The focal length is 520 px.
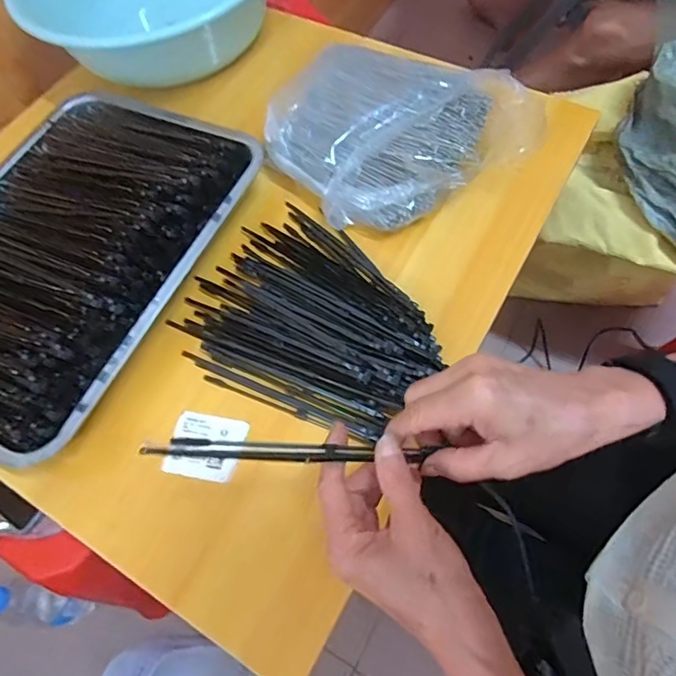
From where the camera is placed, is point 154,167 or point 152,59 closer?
point 154,167

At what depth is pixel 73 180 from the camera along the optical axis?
501 mm

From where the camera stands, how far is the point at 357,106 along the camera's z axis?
1.711 feet

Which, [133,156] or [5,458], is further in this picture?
[133,156]

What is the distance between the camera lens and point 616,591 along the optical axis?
0.410 meters

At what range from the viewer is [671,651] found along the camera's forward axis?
1.077 feet

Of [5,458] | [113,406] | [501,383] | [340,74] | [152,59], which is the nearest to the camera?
[501,383]

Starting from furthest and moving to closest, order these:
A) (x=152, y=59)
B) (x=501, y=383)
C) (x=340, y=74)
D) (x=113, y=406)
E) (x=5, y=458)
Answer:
(x=152, y=59), (x=340, y=74), (x=113, y=406), (x=5, y=458), (x=501, y=383)

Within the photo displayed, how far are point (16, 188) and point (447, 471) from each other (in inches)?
19.02

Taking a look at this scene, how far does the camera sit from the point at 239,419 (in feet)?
1.427

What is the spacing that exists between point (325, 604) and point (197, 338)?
0.238 metres

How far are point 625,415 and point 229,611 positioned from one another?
0.919ft

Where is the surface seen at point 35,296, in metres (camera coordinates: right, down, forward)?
(-0.243, -0.034, 0.439)

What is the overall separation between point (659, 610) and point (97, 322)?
460 mm

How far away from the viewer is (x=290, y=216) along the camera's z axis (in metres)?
0.511

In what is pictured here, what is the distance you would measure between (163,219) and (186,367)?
129 mm

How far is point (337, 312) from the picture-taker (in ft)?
1.467

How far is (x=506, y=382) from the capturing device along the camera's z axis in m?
0.285

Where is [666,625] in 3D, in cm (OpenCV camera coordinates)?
(22.0, 19.2, 34.0)

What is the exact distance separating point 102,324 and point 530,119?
0.454 m

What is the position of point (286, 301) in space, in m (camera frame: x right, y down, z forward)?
(-0.044, -0.033, 0.463)

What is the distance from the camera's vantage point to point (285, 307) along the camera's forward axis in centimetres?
46.0

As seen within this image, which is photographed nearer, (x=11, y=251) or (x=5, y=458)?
(x=5, y=458)
